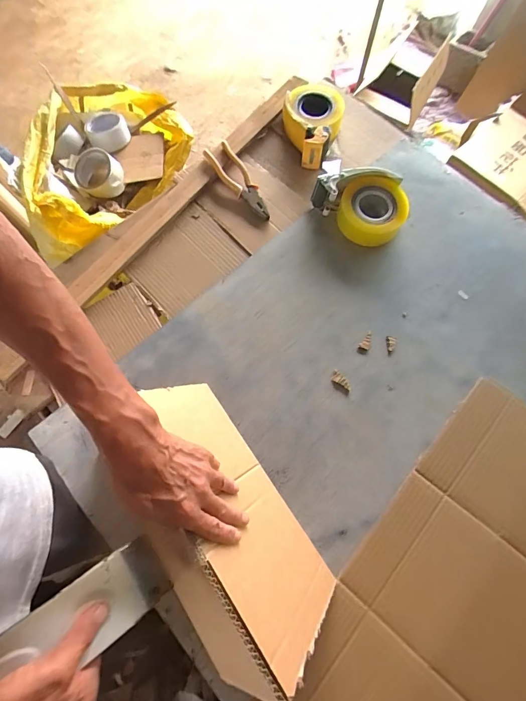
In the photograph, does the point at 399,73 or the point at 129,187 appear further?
the point at 399,73

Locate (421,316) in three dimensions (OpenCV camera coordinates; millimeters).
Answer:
(282, -60, 646)

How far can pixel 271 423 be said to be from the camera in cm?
58.5

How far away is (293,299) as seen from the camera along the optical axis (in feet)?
2.13

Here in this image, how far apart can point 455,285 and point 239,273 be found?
39.5 cm

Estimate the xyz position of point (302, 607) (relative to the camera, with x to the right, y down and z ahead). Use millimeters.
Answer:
(46, 303, 428)

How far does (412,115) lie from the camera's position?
4.366ft

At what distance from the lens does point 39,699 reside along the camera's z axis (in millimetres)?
277

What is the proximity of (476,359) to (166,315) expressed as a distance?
0.54 metres

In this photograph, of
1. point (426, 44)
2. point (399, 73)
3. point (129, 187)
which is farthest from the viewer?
point (426, 44)

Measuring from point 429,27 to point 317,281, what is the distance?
1692 mm

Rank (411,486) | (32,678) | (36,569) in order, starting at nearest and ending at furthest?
(32,678)
(36,569)
(411,486)

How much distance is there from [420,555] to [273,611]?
0.25m

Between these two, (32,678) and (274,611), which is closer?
(32,678)

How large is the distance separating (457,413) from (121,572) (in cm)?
52.2

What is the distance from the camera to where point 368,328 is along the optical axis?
0.63 metres

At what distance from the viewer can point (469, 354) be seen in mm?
615

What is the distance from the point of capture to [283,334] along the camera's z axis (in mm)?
622

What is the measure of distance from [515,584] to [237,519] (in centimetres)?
39.3

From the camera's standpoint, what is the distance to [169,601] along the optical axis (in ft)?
1.65

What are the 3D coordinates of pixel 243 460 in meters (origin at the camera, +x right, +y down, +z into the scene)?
(-0.029, 0.162, 0.535)

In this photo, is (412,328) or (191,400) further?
(412,328)

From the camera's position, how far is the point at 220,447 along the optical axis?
50.4 centimetres
